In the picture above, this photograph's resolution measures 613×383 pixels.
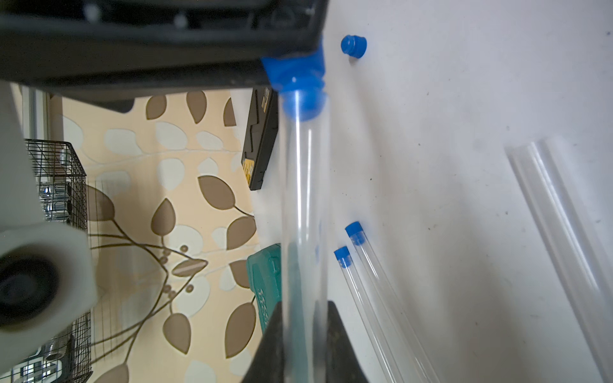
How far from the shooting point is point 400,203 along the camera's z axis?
0.180 m

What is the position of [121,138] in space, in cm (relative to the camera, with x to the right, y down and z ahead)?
(-44.7, -11.7, 51.7)

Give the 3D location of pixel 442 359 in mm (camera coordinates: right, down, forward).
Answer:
(105, 122, 165)

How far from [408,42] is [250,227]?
53.0 cm

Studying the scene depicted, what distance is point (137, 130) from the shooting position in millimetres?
537

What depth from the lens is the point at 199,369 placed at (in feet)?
1.533

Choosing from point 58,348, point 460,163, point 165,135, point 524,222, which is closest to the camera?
point 524,222

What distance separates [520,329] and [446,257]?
0.048 metres

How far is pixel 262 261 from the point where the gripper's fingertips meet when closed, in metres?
0.283

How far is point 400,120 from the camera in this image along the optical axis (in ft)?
0.558

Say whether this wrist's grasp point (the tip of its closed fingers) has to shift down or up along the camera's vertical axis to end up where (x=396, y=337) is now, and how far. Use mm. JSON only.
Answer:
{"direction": "down", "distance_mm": 79}

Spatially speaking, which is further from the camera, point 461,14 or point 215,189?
point 215,189

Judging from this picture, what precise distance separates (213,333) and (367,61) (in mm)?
581

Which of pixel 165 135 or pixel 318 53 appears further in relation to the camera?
pixel 165 135

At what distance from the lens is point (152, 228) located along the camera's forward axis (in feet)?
1.631

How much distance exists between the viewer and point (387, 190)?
190 mm

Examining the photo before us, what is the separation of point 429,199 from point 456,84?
73 millimetres

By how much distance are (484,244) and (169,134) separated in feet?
2.175

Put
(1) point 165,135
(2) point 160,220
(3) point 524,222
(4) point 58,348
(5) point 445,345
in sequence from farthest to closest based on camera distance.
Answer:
(1) point 165,135
(2) point 160,220
(4) point 58,348
(5) point 445,345
(3) point 524,222

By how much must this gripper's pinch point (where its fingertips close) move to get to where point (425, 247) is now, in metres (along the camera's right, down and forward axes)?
(0.092, -0.010, 0.070)

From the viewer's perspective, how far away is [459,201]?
0.141 metres

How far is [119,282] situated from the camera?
1.471ft

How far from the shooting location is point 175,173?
54.8 centimetres

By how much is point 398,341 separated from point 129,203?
582 millimetres

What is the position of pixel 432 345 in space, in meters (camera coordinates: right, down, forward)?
(0.101, 0.115, 0.170)

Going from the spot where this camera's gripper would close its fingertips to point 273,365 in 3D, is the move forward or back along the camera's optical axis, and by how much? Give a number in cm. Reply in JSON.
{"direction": "back", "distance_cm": 3.7}

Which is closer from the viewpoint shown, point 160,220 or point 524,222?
point 524,222
